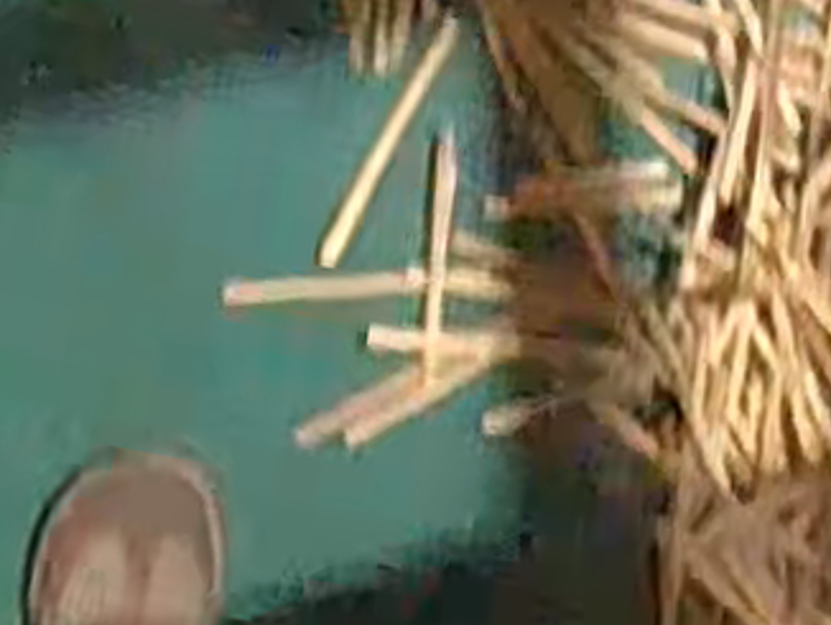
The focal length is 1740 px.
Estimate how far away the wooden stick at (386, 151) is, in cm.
95.4
